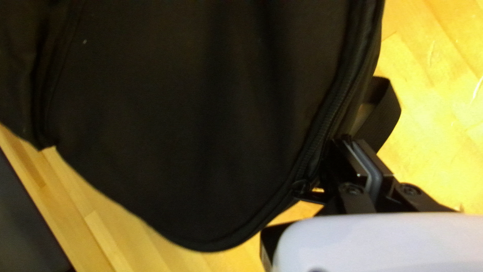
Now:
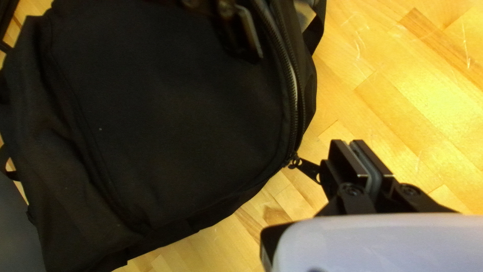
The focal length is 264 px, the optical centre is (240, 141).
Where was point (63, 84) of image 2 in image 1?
out of view
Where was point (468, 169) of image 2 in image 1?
out of view
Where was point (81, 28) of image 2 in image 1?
out of view
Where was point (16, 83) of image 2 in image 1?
out of view
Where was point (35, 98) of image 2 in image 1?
out of view
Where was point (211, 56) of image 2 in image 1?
out of view
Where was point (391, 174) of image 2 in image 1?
on the gripper
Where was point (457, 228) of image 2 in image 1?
on the gripper
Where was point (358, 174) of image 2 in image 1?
on the gripper
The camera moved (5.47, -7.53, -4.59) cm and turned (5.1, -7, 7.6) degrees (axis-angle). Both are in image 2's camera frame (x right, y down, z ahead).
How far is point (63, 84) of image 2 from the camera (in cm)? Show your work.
Same point in image 1: out of view, so can't triangulate
Depth by eye: about 23.7 cm
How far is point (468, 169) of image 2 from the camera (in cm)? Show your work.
Same point in image 1: out of view, so can't triangulate
Depth by eye: about 23.5 cm
